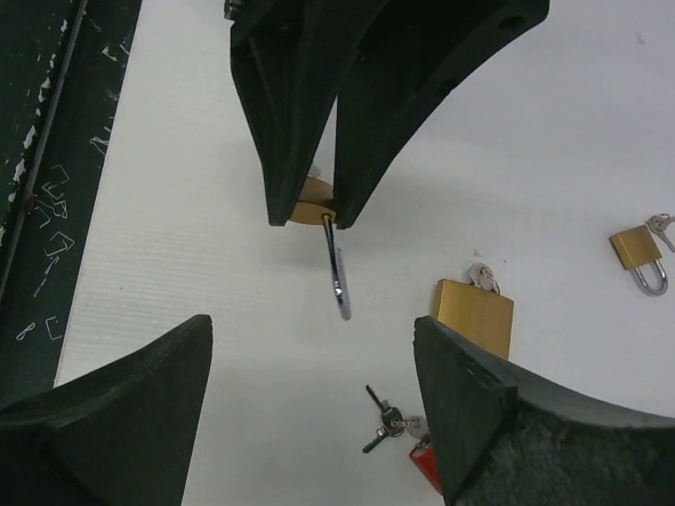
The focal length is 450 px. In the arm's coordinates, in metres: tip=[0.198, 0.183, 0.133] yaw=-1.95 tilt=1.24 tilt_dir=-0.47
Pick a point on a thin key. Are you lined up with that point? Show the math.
Thin key: at (382, 433)
Going straight down, the gripper lands at: (258, 375)
Error right in the image ≈ 0.076 m
Error up in the image ≈ -0.032 m
Image right, in the arm's axes = (cos(yaw), sin(yaw)) = (cos(-1.95), sin(-1.95)) = (-0.370, -0.929)
Image up, in the arm's axes = (-sin(yaw), cos(yaw)) = (0.929, -0.370)
Move = error right × image right + error up × image up = 0.076 × (-0.370, -0.929) + (-0.032) × (0.929, -0.370) = (-0.058, -0.059) m
Target = tip + move = (0.198, 0.183) + (-0.058, -0.059) = (0.140, 0.124) m
Distance to move = √((-0.058)² + (-0.059)²) = 0.083 m
Lined up (within 0.02 m)? 0.083 ≥ 0.02, so no
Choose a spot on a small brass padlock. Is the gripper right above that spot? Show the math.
Small brass padlock: at (473, 307)
Going straight down, the gripper lands at: (258, 375)
Error right in the image ≈ 0.138 m
Error up in the image ≈ 0.046 m
Image right, in the arm's axes = (cos(yaw), sin(yaw)) = (cos(-1.95), sin(-1.95)) = (-0.370, -0.929)
Image up, in the arm's axes = (-sin(yaw), cos(yaw)) = (0.929, -0.370)
Move = error right × image right + error up × image up = 0.138 × (-0.370, -0.929) + 0.046 × (0.929, -0.370) = (-0.008, -0.145) m
Target = tip + move = (0.198, 0.183) + (-0.008, -0.145) = (0.190, 0.038) m
Distance to move = √((-0.008)² + (-0.145)²) = 0.145 m
Lined up (within 0.02 m)? 0.145 ≥ 0.02, so no
